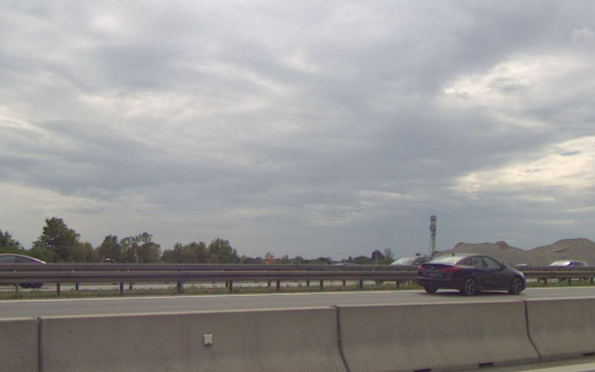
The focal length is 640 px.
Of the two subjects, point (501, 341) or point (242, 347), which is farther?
point (501, 341)

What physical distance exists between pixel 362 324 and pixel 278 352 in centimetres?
132

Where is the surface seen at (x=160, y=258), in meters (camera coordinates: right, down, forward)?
(-4.91, 2.46, 22.15)

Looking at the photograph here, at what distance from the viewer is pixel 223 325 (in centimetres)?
649

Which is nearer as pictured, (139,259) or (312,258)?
(139,259)

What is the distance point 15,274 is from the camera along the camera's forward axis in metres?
16.4

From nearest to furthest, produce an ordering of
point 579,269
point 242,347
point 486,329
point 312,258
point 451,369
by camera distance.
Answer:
point 242,347 → point 451,369 → point 486,329 → point 312,258 → point 579,269

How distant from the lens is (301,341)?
279 inches

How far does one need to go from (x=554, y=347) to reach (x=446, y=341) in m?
2.13

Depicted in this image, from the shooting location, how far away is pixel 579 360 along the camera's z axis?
9.17 m

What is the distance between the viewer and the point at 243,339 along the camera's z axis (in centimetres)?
664

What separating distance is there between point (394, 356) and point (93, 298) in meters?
10.0

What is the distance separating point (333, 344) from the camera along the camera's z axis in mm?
7343

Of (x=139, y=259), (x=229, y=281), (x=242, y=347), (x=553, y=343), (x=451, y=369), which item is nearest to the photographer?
(x=242, y=347)

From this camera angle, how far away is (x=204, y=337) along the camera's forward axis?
630 centimetres

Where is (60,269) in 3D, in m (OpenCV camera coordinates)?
(-6.73, 2.27, 17.26)

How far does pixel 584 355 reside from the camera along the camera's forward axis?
9629mm

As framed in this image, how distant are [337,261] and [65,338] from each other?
1925 cm

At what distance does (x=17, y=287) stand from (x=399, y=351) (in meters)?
12.8

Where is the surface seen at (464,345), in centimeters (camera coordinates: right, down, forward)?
(216, 203, 867)

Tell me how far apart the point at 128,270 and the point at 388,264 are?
336 inches

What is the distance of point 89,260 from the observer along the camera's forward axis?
59.3ft

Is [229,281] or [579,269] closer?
[229,281]
